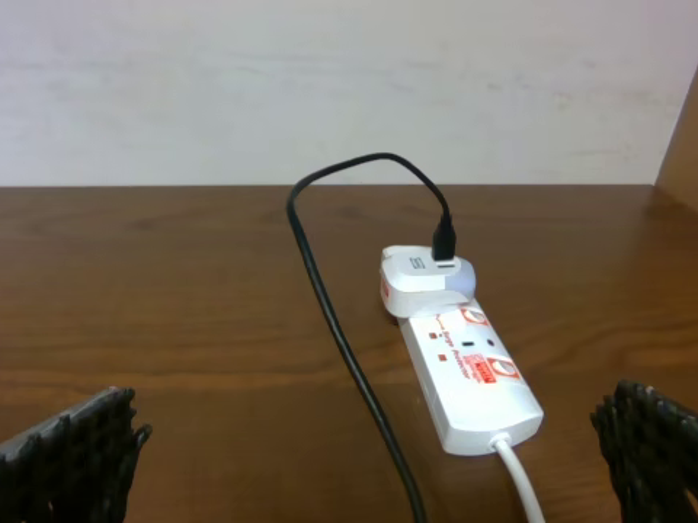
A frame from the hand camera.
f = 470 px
[request] Is the white adapter at pixel 419,276 right of the gripper or left of it? Format: JSON
[reply] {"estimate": "right"}
[request] In this image, is the socket at pixel 471,369 less than 9.4 cm from the tips of the fingers? Format: JSON
[reply] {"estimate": false}
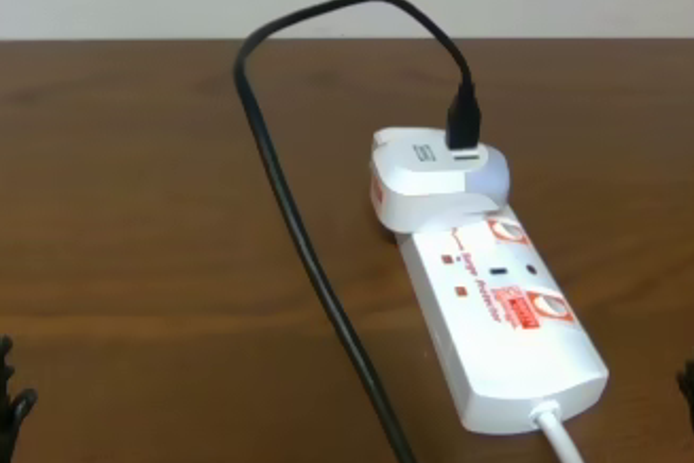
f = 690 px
[request] Is the socket at pixel 504,309 right of the gripper or left of it? Format: JSON
[reply] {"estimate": "right"}
[request] In this image, is the white adapter at pixel 427,168 less than 10 cm from the tips of the fingers? Format: JSON
[reply] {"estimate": false}
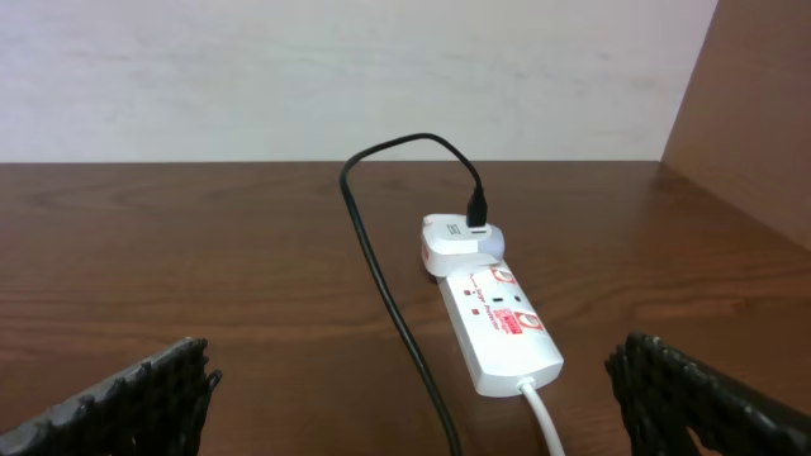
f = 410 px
[request] Is the white adapter at pixel 453,241 right of the gripper or left of it? Format: JSON
[reply] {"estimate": "right"}
[request] In this image, is the socket at pixel 499,322 less than 10 cm from the tips of the fingers? Format: JSON
[reply] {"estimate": false}
